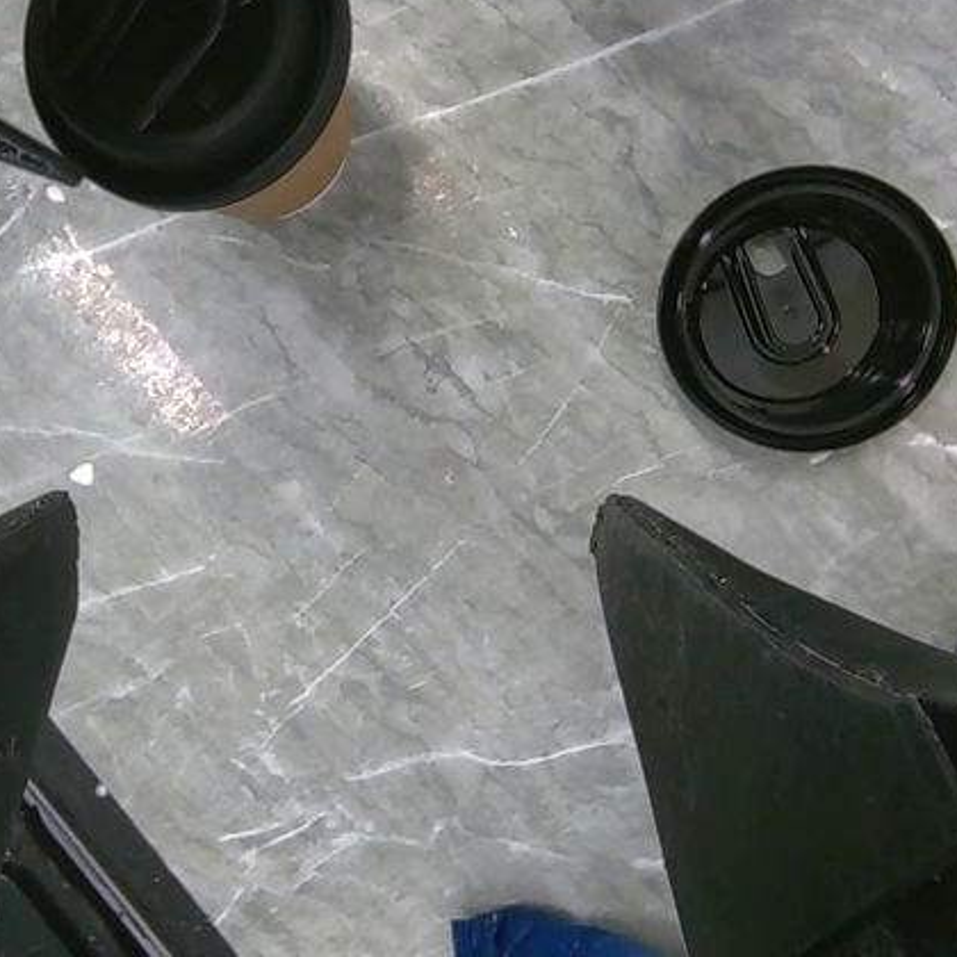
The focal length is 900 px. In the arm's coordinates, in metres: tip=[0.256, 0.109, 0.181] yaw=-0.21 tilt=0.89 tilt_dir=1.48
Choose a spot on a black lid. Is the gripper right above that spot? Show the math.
Black lid: pixel (810, 290)
Spot straight below the gripper: (428, 461)
Gap right in the picture: about 0.128 m
Gap up in the picture: about 0.058 m
Picture right, in the arm's axes = (cos(yaw), sin(yaw)) = (cos(-0.21), sin(-0.21)) = (0.978, -0.208)
Picture up, in the arm's axes = (-sin(yaw), cos(yaw)) = (0.208, 0.978)
Move = gap right * picture right + gap up * picture up = 0.128 * (0.978, -0.208) + 0.058 * (0.208, 0.978) = (0.137, 0.030) m
Target = tip + move = (0.256, 0.109) + (0.137, 0.030) = (0.393, 0.139) m
Distance to move = sqrt(0.137^2 + 0.030^2) = 0.140 m
Lined up (within 0.02 m)? 0.140 >= 0.02, so no
